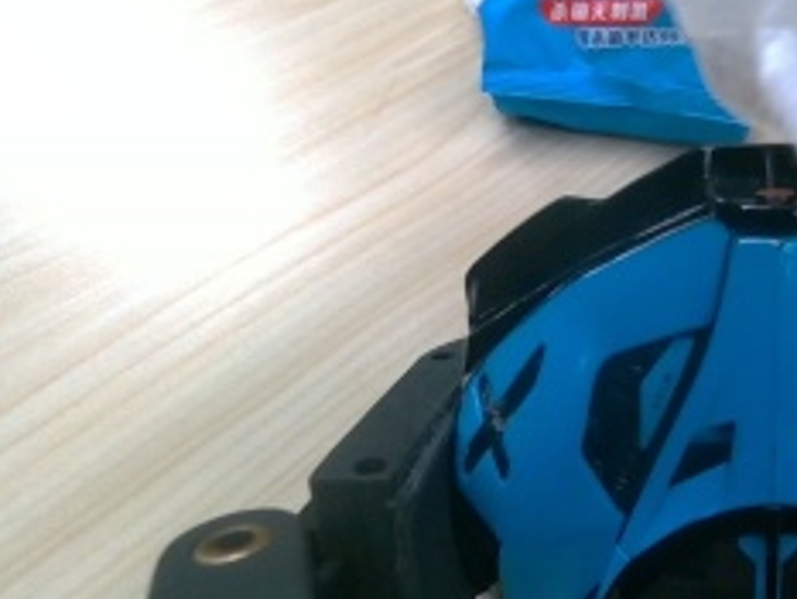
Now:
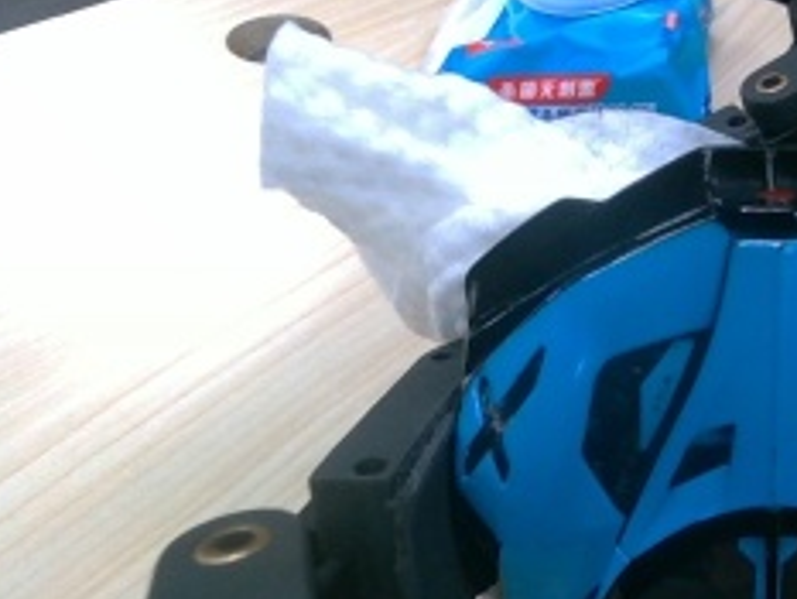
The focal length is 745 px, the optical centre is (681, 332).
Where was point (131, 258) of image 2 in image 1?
[183, 168]
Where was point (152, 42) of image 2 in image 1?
out of view
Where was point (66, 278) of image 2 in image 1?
[120, 185]
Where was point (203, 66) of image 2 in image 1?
out of view
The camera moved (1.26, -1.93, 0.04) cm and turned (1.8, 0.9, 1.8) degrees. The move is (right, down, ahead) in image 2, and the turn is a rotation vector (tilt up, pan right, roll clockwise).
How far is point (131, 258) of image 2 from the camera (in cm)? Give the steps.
In image 1: (183, 168)
Lens distortion: small
Corrected for the turn = (183, 168) rotated by (-1.8, -0.9, -1.8) degrees = (164, 207)
Shift in y = 207 − 258 = -51 px
Pixels from centre = 207 − 332 = -125 px
Depth = (focal length × move down − pixels from centre × move ahead) ÷ shift = (745 × (-1.93) − (-125) × 0.04) ÷ (-51) = (-1437.85 − (-5)) ÷ (-51) = -1432.85 ÷ (-51) = 28.1 cm
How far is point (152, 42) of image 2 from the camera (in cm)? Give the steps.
In image 1: out of view, so can't triangulate
Depth by eye ≈ 36.6 cm
